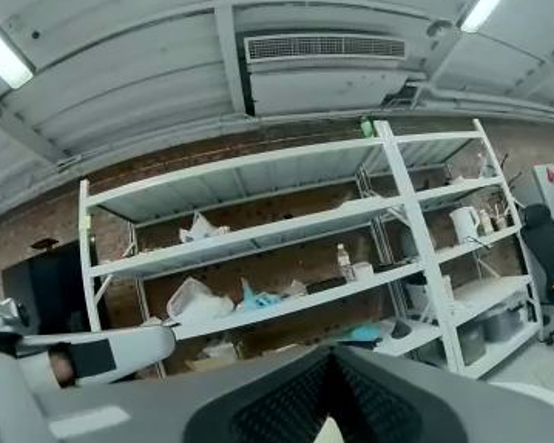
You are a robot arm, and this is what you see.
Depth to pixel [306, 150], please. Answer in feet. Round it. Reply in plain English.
The distance from the camera to pixel [306, 150] comes out to 4 feet.

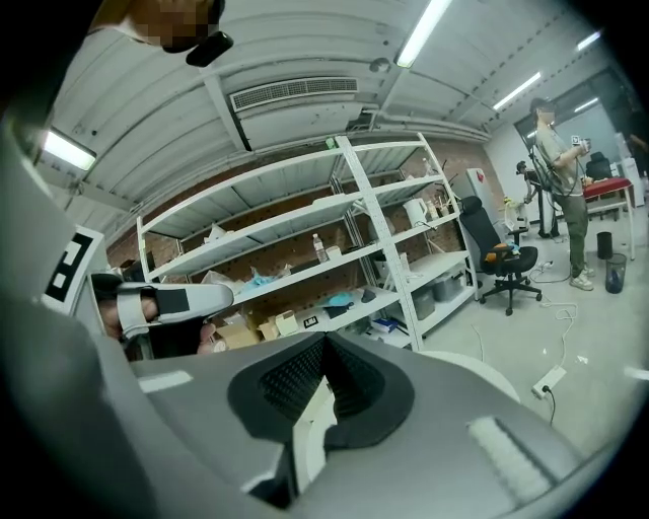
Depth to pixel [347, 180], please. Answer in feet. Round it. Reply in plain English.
The distance from the camera to pixel [347, 180] comes out to 6 feet.

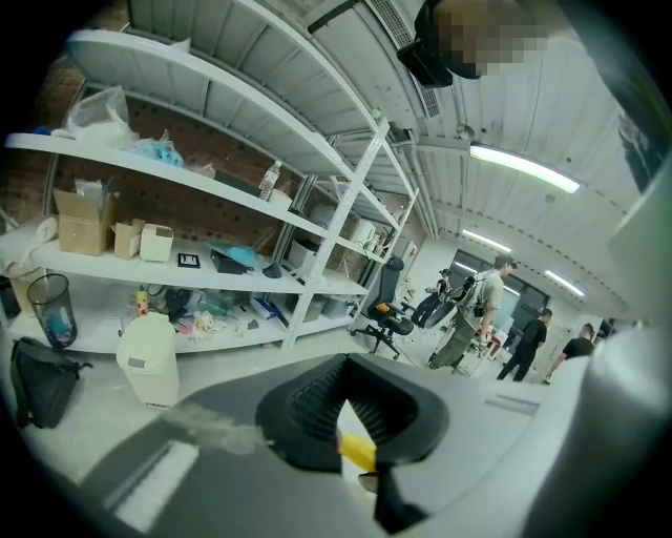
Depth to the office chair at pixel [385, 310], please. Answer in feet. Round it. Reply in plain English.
The distance from the camera to the office chair at pixel [385, 310] comes out to 5 feet.

